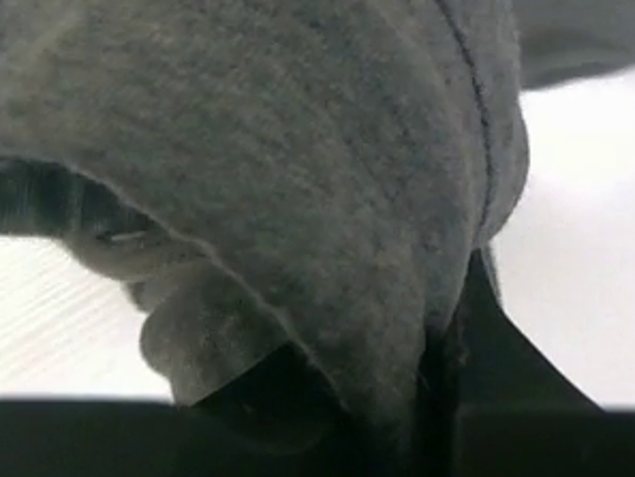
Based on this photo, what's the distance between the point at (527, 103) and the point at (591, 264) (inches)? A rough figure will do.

The distance from the point at (527, 103) to the point at (591, 264) is 4 in.

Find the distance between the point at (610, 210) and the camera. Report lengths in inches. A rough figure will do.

Seen from the camera, the point at (610, 210) lies at a depth of 16 in.

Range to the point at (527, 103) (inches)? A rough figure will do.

The distance from the camera to the point at (527, 103) comes out to 15 in.

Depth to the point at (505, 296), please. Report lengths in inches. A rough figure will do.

Relative to the camera, the point at (505, 296) sits at a depth of 16 in.

